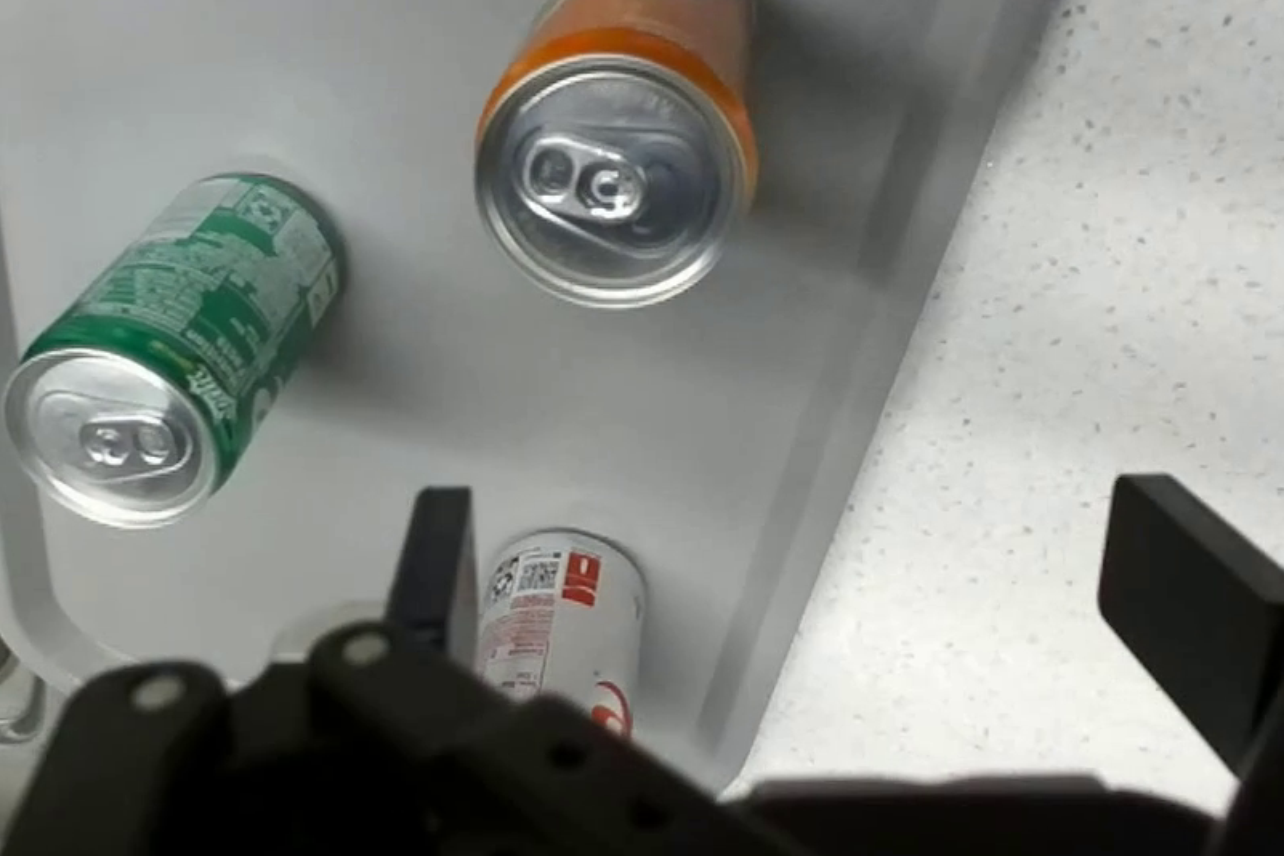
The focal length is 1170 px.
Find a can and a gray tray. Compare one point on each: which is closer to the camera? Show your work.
Can: at (156, 366), depth ≈ 27.4 cm
Gray tray: at (185, 5), depth ≈ 33.0 cm
Comparison: 27.4 < 33.0
Closer to the camera: can
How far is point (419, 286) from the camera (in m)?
0.370
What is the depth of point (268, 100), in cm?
34.2
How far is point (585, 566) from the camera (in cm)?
39.9
